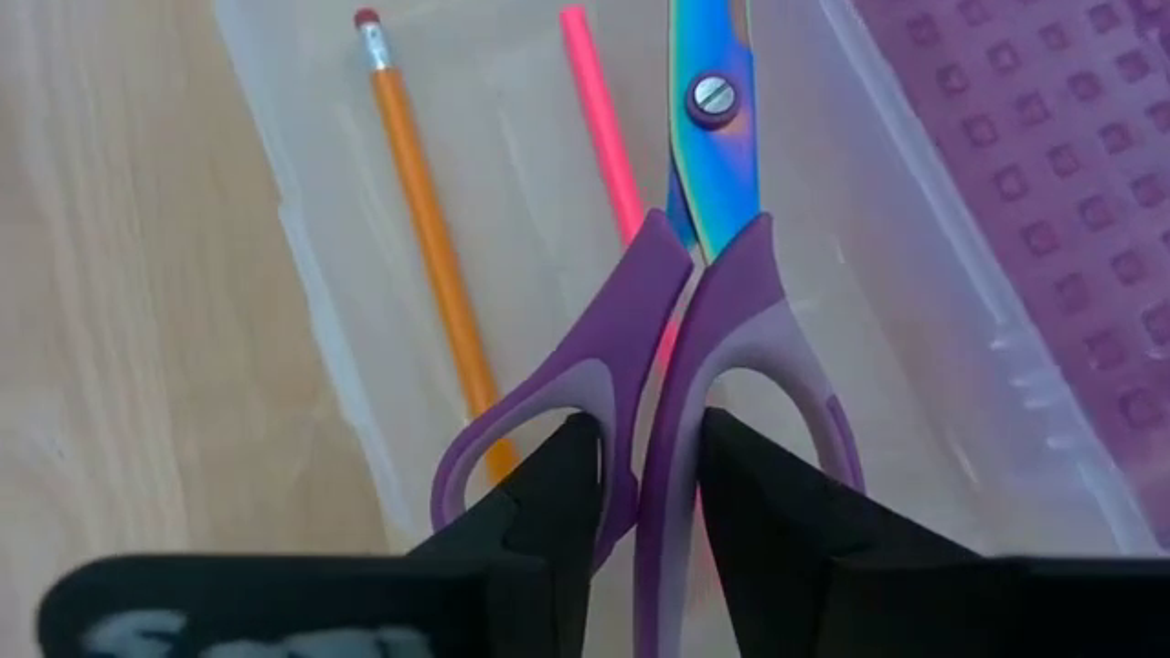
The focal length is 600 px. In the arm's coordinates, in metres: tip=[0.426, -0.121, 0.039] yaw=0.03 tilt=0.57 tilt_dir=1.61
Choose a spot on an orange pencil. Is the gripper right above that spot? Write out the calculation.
Orange pencil: pixel (430, 231)
Going straight down, the gripper lands at: (645, 433)
Offset right in the image ~ -0.053 m
Offset up in the image ~ 0.055 m
Image right, in the arm's axes = (cos(yaw), sin(yaw)) = (cos(0.03), sin(0.03)) = (1.000, 0.030)
Image up, in the arm's axes = (-sin(yaw), cos(yaw)) = (-0.030, 1.000)
Move = offset right * image right + offset up * image up = -0.053 * (1.000, 0.030) + 0.055 * (-0.030, 1.000) = (-0.055, 0.053) m
Target = tip + move = (0.426, -0.121) + (-0.055, 0.053) = (0.371, -0.068) m
Distance to move = sqrt((-0.055)**2 + 0.053**2) = 0.076 m
Lined up (within 0.02 m)? 0.076 >= 0.02, so no
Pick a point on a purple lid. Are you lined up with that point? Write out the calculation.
Purple lid: pixel (1024, 165)
Going straight down, the gripper lands at: (645, 433)
Offset right in the image ~ 0.110 m
Offset up in the image ~ 0.076 m
Image right, in the arm's axes = (cos(yaw), sin(yaw)) = (cos(0.03), sin(0.03)) = (1.000, 0.030)
Image up, in the arm's axes = (-sin(yaw), cos(yaw)) = (-0.030, 1.000)
Move = offset right * image right + offset up * image up = 0.110 * (1.000, 0.030) + 0.076 * (-0.030, 1.000) = (0.108, 0.079) m
Target = tip + move = (0.426, -0.121) + (0.108, 0.079) = (0.534, -0.042) m
Distance to move = sqrt(0.108**2 + 0.079**2) = 0.134 m
Lined up (within 0.02 m)? 0.134 >= 0.02, so no
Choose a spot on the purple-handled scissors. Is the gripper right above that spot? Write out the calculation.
Purple-handled scissors: pixel (735, 289)
Going straight down, the gripper lands at: (645, 433)
Offset right in the image ~ 0.014 m
Offset up in the image ~ 0.023 m
Image right, in the arm's axes = (cos(yaw), sin(yaw)) = (cos(0.03), sin(0.03)) = (1.000, 0.030)
Image up, in the arm's axes = (-sin(yaw), cos(yaw)) = (-0.030, 1.000)
Move = offset right * image right + offset up * image up = 0.014 * (1.000, 0.030) + 0.023 * (-0.030, 1.000) = (0.013, 0.023) m
Target = tip + move = (0.426, -0.121) + (0.013, 0.023) = (0.439, -0.098) m
Distance to move = sqrt(0.013**2 + 0.023**2) = 0.026 m
Lined up (within 0.02 m)? 0.026 >= 0.02, so no
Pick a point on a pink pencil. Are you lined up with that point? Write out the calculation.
Pink pencil: pixel (604, 119)
Going straight down, the gripper lands at: (645, 433)
Offset right in the image ~ -0.007 m
Offset up in the image ~ 0.087 m
Image right, in the arm's axes = (cos(yaw), sin(yaw)) = (cos(0.03), sin(0.03)) = (1.000, 0.030)
Image up, in the arm's axes = (-sin(yaw), cos(yaw)) = (-0.030, 1.000)
Move = offset right * image right + offset up * image up = -0.007 * (1.000, 0.030) + 0.087 * (-0.030, 1.000) = (-0.010, 0.087) m
Target = tip + move = (0.426, -0.121) + (-0.010, 0.087) = (0.416, -0.034) m
Distance to move = sqrt((-0.010)**2 + 0.087**2) = 0.088 m
Lined up (within 0.02 m)? 0.088 >= 0.02, so no
